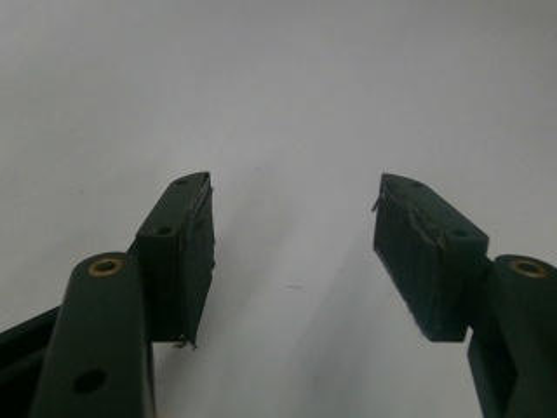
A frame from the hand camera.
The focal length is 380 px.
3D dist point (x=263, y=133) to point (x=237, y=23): 0.057 m
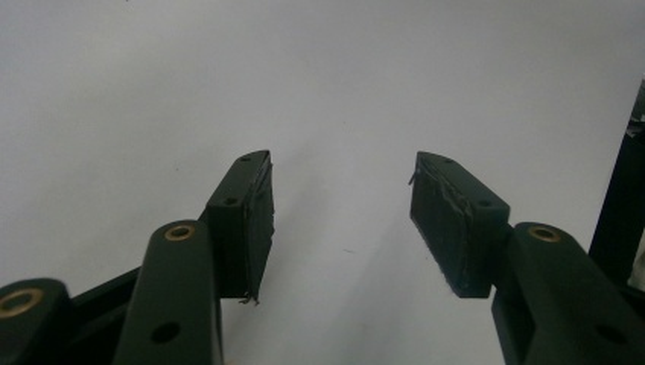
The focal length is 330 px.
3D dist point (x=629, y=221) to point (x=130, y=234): 0.302 m
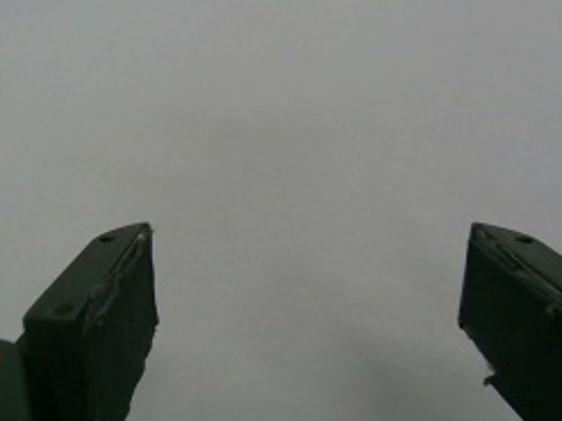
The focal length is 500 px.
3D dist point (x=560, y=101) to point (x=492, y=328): 0.127 m
